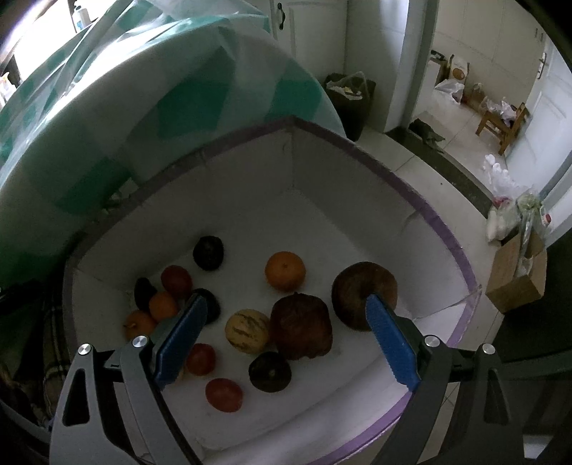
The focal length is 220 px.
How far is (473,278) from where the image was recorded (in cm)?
12.3

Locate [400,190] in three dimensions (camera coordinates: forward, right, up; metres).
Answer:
(0.170, 0.098, 0.041)

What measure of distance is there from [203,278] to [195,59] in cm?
23.1

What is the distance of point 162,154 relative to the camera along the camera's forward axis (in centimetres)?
17.3

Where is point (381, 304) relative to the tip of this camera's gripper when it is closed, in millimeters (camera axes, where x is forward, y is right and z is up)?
(-29, 46, 3)

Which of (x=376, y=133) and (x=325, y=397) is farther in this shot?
(x=376, y=133)

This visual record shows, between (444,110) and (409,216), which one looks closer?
(409,216)

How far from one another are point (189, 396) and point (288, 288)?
177 millimetres

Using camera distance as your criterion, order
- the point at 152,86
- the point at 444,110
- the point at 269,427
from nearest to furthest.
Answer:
the point at 152,86 < the point at 269,427 < the point at 444,110

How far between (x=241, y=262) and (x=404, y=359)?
221mm

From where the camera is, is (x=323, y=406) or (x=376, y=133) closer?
(x=323, y=406)

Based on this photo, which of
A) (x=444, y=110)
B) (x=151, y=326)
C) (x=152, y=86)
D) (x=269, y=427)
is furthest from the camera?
(x=444, y=110)

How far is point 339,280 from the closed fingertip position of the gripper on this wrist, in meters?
0.088

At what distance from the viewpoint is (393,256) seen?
0.710 ft

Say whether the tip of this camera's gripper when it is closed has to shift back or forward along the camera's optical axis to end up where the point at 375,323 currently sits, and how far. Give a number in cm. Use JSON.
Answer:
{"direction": "back", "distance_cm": 2.9}

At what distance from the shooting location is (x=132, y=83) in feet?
0.275

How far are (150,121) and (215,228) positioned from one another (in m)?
0.164

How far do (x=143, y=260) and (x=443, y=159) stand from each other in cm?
141.0

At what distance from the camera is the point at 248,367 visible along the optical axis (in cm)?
20.4

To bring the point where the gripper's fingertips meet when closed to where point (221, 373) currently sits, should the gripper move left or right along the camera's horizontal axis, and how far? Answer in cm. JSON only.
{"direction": "left", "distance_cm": 7.4}

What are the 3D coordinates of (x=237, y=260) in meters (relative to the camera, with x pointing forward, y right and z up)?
(0.262, -0.061, -0.028)

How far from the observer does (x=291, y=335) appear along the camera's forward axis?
0.602 feet

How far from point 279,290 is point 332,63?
1158 millimetres

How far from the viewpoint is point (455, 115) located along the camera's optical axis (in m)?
1.285

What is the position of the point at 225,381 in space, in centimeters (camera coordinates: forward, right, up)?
(18.4, -6.4, -14.6)

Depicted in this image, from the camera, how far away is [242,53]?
11.8 centimetres

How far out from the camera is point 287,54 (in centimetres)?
14.3
